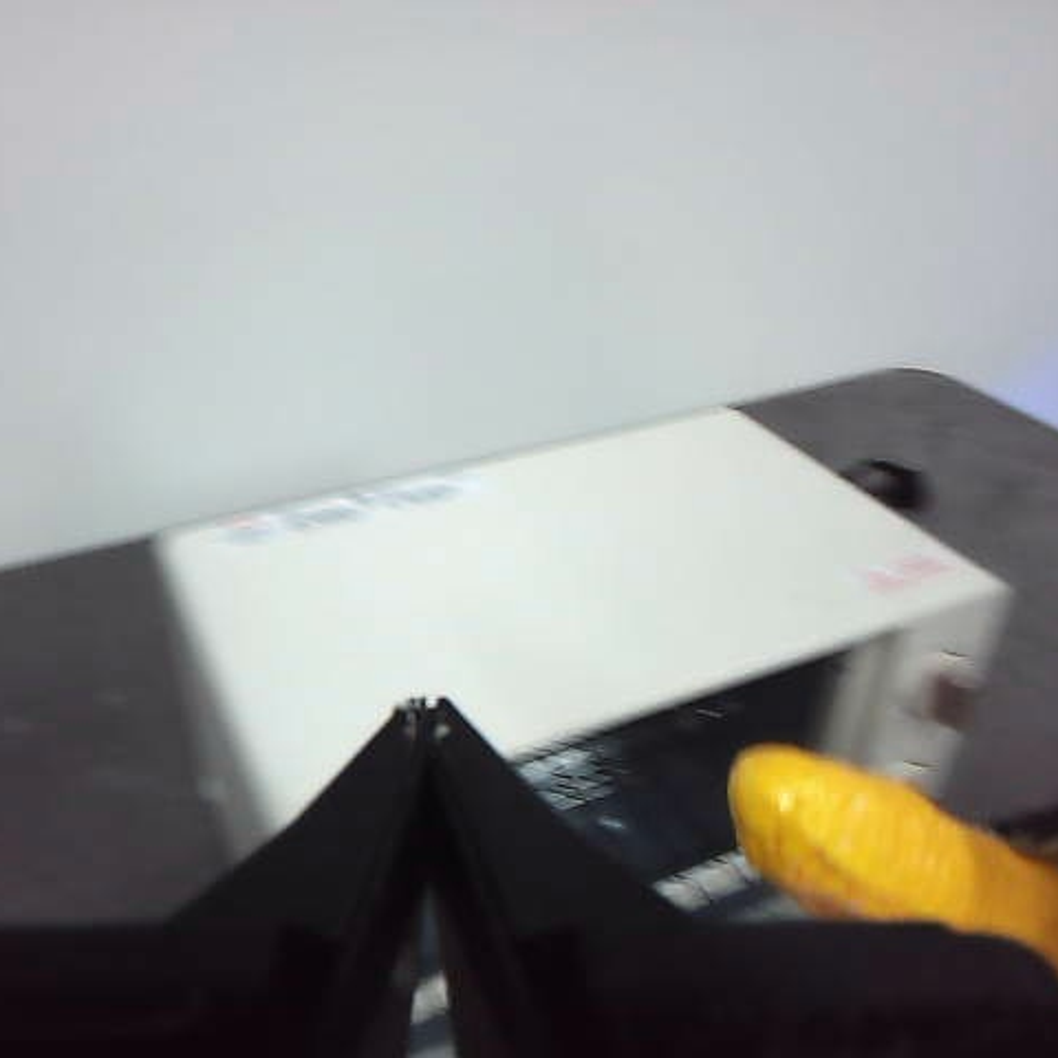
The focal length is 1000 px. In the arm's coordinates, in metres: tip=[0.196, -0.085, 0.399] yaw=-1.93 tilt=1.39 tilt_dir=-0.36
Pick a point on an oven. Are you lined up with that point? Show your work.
Oven: at (587, 598)
Where the gripper would land if lowered vertically: below the picture
Offset right in the picture ≈ 0.072 m
Offset up in the picture ≈ 0.289 m
Picture right, in the arm's axes = (cos(yaw), sin(yaw)) = (cos(-1.93), sin(-1.93)) = (-0.352, -0.936)
Picture up, in the arm's axes = (-sin(yaw), cos(yaw)) = (0.936, -0.352)
Move = offset right × picture right + offset up × picture up = 0.072 × (-0.352, -0.936) + 0.289 × (0.936, -0.352) = (0.245, -0.169) m
New position = tip + move = (0.196, -0.085) + (0.245, -0.169) = (0.441, -0.254) m
Distance to move = √(0.245² + (-0.169)²) = 0.298 m
Lined up (within 0.02 m)? 0.298 ≥ 0.02, so no
